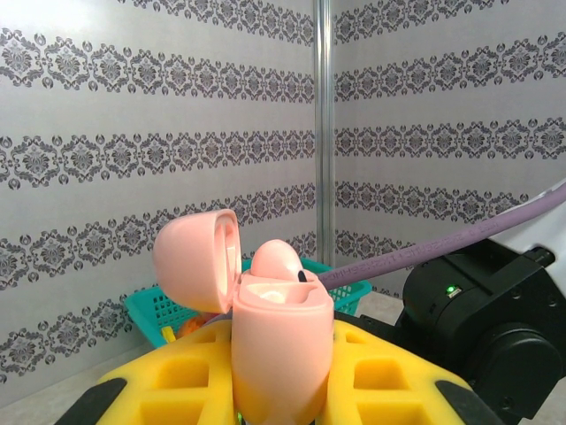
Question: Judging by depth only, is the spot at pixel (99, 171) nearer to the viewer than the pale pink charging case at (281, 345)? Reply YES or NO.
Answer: NO

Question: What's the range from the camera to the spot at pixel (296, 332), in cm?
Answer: 6.2 cm

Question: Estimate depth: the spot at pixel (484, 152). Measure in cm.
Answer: 66.7 cm

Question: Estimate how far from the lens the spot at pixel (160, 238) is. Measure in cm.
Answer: 7.4 cm

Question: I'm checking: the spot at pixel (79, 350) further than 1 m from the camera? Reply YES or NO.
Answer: NO

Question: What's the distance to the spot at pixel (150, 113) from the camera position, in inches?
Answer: 23.3 in

